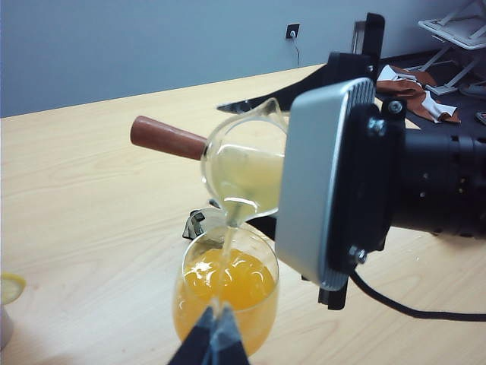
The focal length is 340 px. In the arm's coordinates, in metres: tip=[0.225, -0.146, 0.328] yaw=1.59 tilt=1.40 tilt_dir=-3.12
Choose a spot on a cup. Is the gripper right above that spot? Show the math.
Cup: at (245, 163)
Going straight down, the gripper lands: below the image
Gap right in the image ≈ 0.006 m
Gap up in the image ≈ 0.111 m
Image right, in the arm's axes = (cos(yaw), sin(yaw)) = (cos(1.59), sin(1.59)) = (-0.019, 1.000)
Image up, in the arm's axes = (-sin(yaw), cos(yaw)) = (-1.000, -0.019)
Move = gap right · image right + gap up · image up = 0.006 · (-0.019, 1.000) + 0.111 · (-1.000, -0.019) = (-0.111, 0.004) m
Target = tip + move = (0.225, -0.146) + (-0.111, 0.004) = (0.114, -0.142) m
Length of the move = √((-0.111)² + 0.004²) = 0.111 m
Lined up (within 0.02 m)? 0.111 ≥ 0.02, so no
